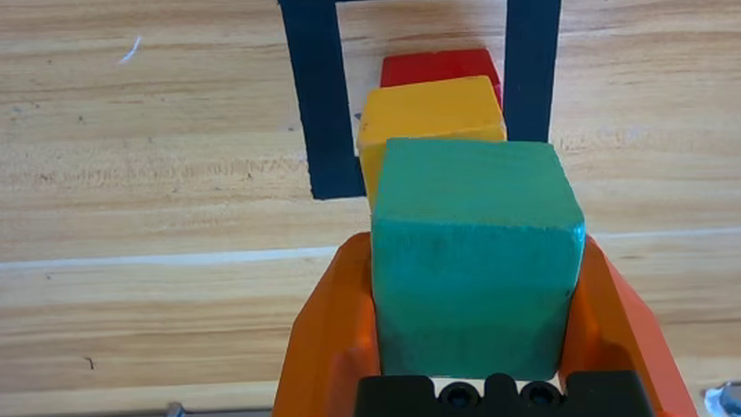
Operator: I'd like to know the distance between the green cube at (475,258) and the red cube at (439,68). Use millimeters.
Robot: roughly 105 millimeters
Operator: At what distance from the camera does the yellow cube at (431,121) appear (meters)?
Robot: roughly 0.146 meters
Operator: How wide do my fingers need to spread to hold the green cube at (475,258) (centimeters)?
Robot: roughly 4.1 centimeters
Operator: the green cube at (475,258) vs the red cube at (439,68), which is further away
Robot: the red cube
